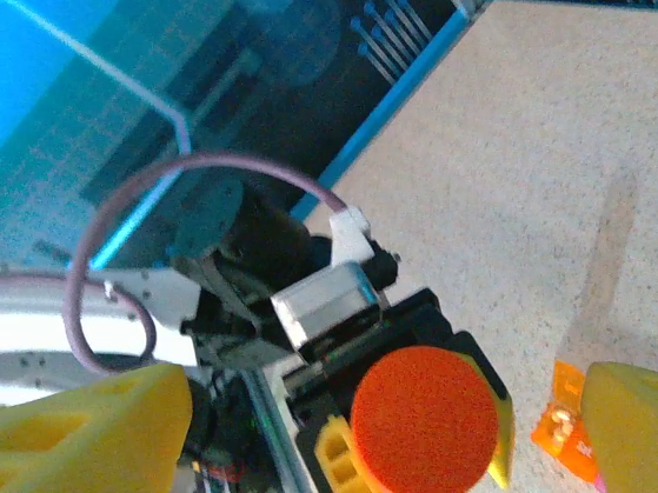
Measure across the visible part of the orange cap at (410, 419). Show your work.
Real size: about 4.8 cm
Edge pixels: (351, 419), (496, 419)
Size in the image = 496 - 351 = 145 px
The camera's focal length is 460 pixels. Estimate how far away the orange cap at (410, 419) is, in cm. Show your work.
Depth = focal length * real size / size in the image = 460 * 4.8 / 145 = 15.2 cm
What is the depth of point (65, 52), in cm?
61.0
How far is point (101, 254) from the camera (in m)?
0.737
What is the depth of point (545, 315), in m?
0.456
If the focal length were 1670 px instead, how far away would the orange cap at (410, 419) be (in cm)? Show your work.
Depth = focal length * real size / size in the image = 1670 * 4.8 / 145 = 55.3 cm
